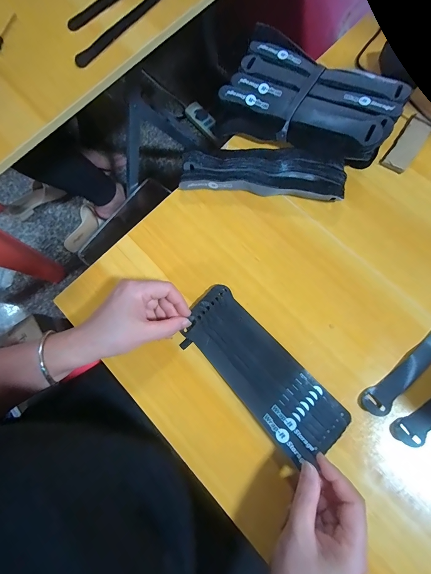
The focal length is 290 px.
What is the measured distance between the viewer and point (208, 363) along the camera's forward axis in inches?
12.98

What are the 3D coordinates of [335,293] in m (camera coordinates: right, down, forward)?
(0.140, 0.008, 0.334)

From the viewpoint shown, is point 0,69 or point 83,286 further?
point 0,69

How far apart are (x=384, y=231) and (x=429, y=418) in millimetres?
211

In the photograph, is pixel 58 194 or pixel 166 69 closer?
pixel 58 194

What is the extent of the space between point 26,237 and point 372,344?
109.5 cm

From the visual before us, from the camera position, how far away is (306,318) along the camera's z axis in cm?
33.1

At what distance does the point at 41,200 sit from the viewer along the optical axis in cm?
100.2

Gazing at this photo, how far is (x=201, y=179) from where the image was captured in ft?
1.207

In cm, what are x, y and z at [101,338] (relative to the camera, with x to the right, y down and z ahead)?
(-11.3, 5.1, 28.4)

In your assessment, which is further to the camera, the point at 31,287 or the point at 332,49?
the point at 31,287

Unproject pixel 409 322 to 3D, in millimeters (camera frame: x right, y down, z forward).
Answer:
(217, 40, 321)

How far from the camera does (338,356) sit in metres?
0.317

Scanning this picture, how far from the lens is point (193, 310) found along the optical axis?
33.1 cm

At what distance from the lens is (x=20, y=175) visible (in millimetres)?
1067

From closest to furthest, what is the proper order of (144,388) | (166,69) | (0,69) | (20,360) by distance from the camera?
(20,360) → (144,388) → (0,69) → (166,69)

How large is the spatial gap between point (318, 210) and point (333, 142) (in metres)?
0.083

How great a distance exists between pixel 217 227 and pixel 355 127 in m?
0.200

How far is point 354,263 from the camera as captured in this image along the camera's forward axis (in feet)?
1.116

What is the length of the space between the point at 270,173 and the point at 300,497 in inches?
13.66

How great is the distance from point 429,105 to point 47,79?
56.4cm

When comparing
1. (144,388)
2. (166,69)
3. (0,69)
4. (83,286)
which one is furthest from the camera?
(166,69)

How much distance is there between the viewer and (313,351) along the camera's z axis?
12.63 inches
